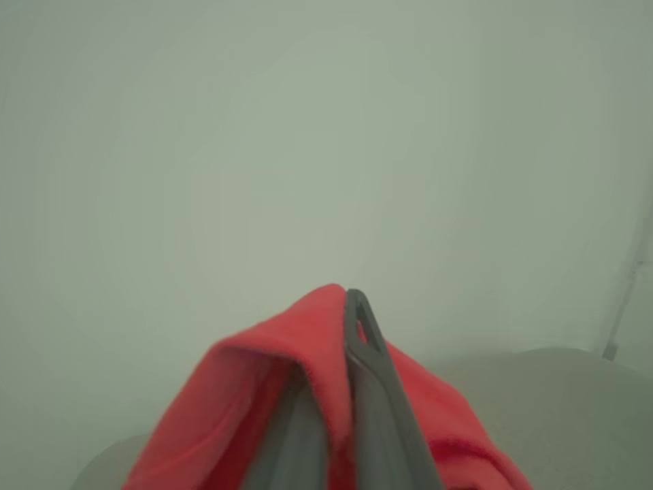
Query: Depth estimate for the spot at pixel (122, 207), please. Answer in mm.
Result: Approx. 476 millimetres.
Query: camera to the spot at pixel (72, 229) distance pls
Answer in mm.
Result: Approx. 458 millimetres.
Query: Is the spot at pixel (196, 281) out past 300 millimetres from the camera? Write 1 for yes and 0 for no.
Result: 1
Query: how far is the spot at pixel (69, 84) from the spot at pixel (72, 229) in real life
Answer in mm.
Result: Approx. 181 millimetres.
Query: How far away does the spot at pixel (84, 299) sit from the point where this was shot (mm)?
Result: Approx. 486 millimetres.
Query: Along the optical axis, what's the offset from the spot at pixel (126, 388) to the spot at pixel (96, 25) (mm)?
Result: Approx. -131 millimetres.
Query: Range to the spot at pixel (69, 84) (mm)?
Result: Approx. 418 millimetres.
